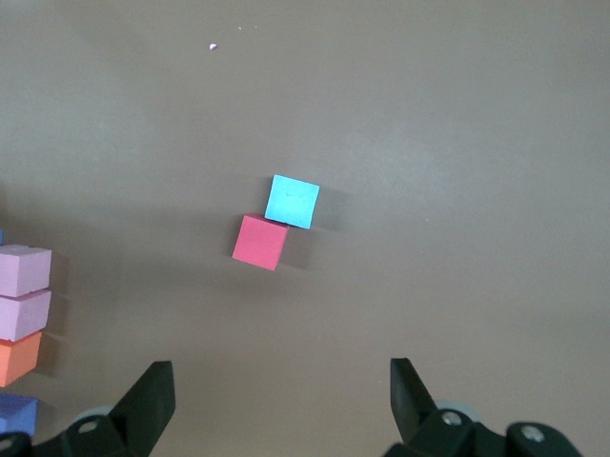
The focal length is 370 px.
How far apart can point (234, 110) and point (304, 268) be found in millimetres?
250

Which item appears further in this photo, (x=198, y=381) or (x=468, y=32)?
(x=198, y=381)

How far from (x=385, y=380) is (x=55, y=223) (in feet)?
1.83

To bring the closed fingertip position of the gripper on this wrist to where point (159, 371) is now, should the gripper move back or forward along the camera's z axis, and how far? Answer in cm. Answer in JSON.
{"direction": "back", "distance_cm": 2.6}

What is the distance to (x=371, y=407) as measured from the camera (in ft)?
1.86

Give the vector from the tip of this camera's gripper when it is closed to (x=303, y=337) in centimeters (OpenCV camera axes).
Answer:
(0.5, 10.4, 39.7)

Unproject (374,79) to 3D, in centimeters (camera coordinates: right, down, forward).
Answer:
(9.4, -21.2, 51.6)

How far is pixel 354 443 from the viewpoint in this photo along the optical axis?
575mm

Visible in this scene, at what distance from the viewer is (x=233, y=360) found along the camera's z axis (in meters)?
0.57

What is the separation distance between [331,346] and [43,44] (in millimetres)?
614

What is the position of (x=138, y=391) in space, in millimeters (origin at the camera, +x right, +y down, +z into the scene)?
(-56, 54, 122)

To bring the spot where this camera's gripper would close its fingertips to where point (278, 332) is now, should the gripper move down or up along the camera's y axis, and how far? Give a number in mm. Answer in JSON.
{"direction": "down", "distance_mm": 97}

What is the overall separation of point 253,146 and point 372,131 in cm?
17.2

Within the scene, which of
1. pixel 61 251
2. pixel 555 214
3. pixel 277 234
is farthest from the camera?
pixel 61 251

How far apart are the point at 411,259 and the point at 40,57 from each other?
0.62m

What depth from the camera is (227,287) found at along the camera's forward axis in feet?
1.83

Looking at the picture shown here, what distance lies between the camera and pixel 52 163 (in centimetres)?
55.0

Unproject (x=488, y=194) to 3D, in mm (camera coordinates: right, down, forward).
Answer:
(259, -51, 525)

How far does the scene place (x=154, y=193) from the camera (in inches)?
21.57

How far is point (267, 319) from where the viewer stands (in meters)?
0.56

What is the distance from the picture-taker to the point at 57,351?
0.58 metres

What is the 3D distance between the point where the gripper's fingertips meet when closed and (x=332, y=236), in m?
0.38

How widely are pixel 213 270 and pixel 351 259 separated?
206 millimetres

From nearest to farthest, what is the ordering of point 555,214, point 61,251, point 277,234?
point 277,234
point 555,214
point 61,251

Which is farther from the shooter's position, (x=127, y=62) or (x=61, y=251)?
(x=61, y=251)

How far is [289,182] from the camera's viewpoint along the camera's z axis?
0.48m
